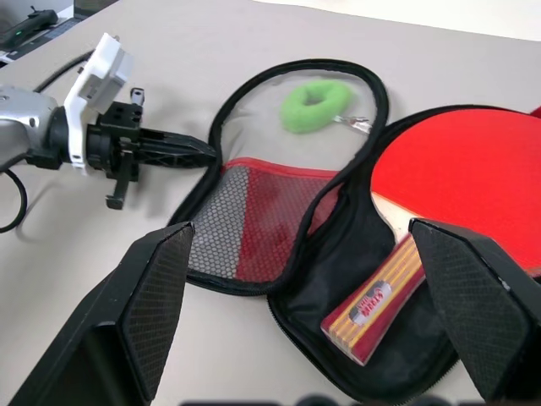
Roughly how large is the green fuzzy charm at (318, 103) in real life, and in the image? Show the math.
Actual size ≈ 7.7 cm
Edge pixels: (281, 119), (350, 90)
Size in the image = √((350 − 281)² + (119 − 90)²) = 75 px
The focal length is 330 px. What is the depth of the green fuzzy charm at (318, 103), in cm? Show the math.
Distance = focal length × actual size / size in the image = 330 × 7.7 / 75 = 33.9 cm
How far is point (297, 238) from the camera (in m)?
0.249
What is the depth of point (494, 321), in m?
0.067
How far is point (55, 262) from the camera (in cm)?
28.6
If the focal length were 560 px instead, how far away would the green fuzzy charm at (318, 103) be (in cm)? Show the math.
Distance = focal length × actual size / size in the image = 560 × 7.7 / 75 = 57.5 cm
